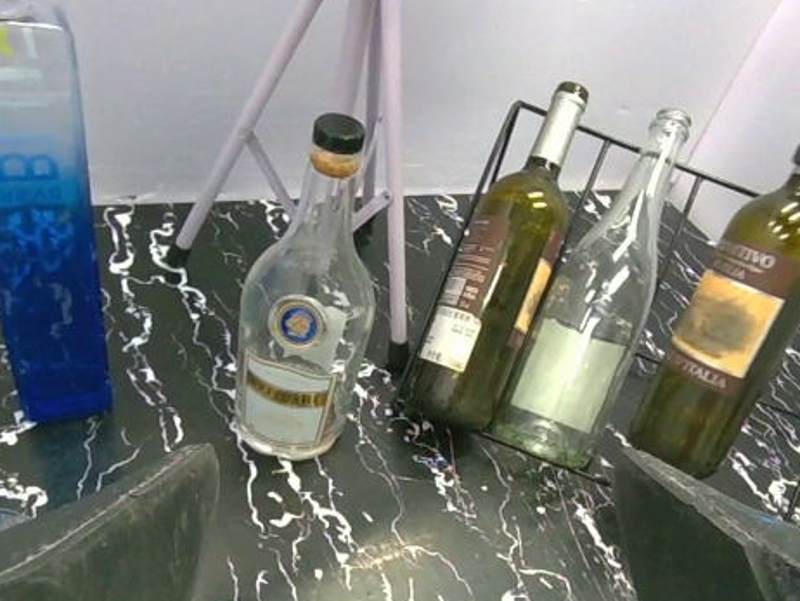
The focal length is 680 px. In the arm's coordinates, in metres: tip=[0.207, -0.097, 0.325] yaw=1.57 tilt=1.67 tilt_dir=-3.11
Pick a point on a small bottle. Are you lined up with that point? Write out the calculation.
Small bottle: at (307, 302)
Where the gripper would land, going straight down: below the image
Error right in the image ≈ -0.033 m
Error up in the image ≈ 0.238 m
Image right, in the arm's axes = (cos(yaw), sin(yaw)) = (cos(1.57), sin(1.57)) = (0.001, 1.000)
Image up, in the arm's axes = (-sin(yaw), cos(yaw)) = (-1.000, 0.001)
Move = error right × image right + error up × image up = -0.033 × (0.001, 1.000) + 0.238 × (-1.000, 0.001) = (-0.238, -0.033) m
Target = tip + move = (0.207, -0.097) + (-0.238, -0.033) = (-0.031, -0.130) m
Distance to move = √((-0.238)² + (-0.033)²) = 0.240 m
Lined up (within 0.02 m)? 0.240 ≥ 0.02, so no
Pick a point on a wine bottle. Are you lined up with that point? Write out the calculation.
Wine bottle: at (776, 250)
Where the gripper would land, going straight down: below the image
Error right in the image ≈ 0.256 m
Error up in the image ≈ 0.283 m
Image right, in the arm's axes = (cos(yaw), sin(yaw)) = (cos(1.57), sin(1.57)) = (0.001, 1.000)
Image up, in the arm's axes = (-sin(yaw), cos(yaw)) = (-1.000, 0.001)
Move = error right × image right + error up × image up = 0.256 × (0.001, 1.000) + 0.283 × (-1.000, 0.001) = (-0.283, 0.256) m
Target = tip + move = (0.207, -0.097) + (-0.283, 0.256) = (-0.076, 0.159) m
Distance to move = √((-0.283)² + 0.256²) = 0.382 m
Lined up (within 0.02 m)? 0.382 ≥ 0.02, so no
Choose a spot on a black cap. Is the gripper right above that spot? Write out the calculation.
Black cap: at (338, 132)
Where the gripper would land, going straight down: below the image
Error right in the image ≈ -0.034 m
Error up in the image ≈ 0.261 m
Image right, in the arm's axes = (cos(yaw), sin(yaw)) = (cos(1.57), sin(1.57)) = (0.001, 1.000)
Image up, in the arm's axes = (-sin(yaw), cos(yaw)) = (-1.000, 0.001)
Move = error right × image right + error up × image up = -0.034 × (0.001, 1.000) + 0.261 × (-1.000, 0.001) = (-0.261, -0.034) m
Target = tip + move = (0.207, -0.097) + (-0.261, -0.034) = (-0.054, -0.131) m
Distance to move = √((-0.261)² + (-0.034)²) = 0.263 m
Lined up (within 0.02 m)? 0.263 ≥ 0.02, so no
